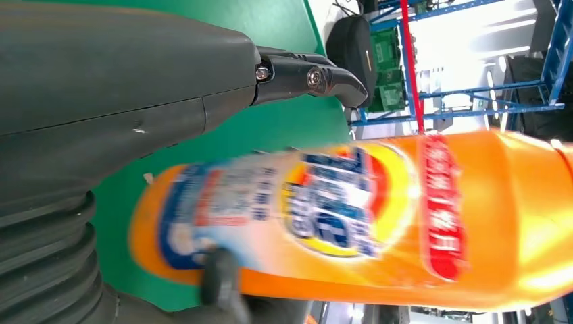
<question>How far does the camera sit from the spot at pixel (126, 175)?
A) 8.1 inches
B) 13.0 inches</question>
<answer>B</answer>
